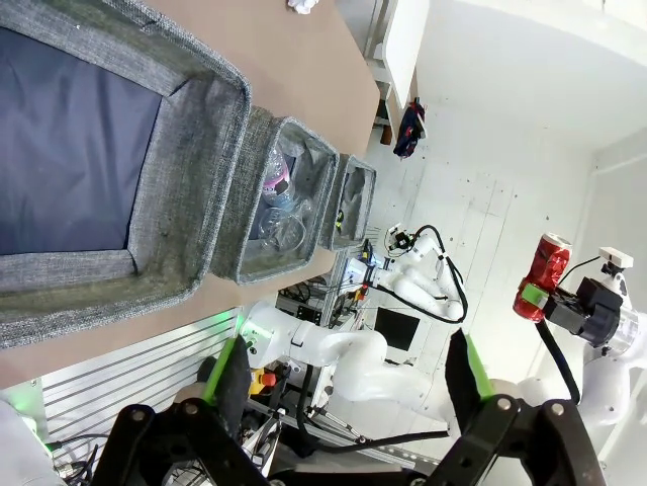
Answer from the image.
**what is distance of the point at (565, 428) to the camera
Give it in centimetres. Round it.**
Approximately 8 cm.

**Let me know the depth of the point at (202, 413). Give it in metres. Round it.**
0.09 m.

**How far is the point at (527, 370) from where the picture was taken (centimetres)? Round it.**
360 cm.

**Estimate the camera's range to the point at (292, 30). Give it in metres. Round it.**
0.51 m or so.

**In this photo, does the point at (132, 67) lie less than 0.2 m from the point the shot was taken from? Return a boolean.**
false

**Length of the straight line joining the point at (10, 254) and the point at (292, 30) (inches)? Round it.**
approx 20 in

